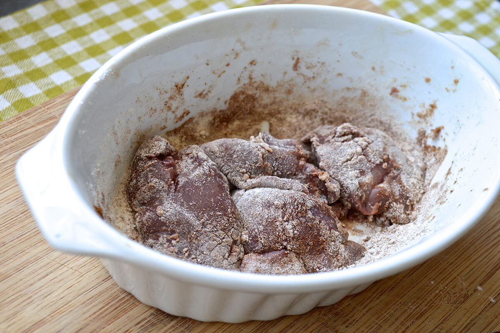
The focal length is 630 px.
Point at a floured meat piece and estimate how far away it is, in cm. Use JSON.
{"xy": [270, 165], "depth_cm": 32.0}
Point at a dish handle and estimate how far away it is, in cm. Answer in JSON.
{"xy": [62, 204], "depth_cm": 24.4}
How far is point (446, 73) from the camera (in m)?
0.326
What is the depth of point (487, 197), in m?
0.270
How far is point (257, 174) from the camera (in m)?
0.317
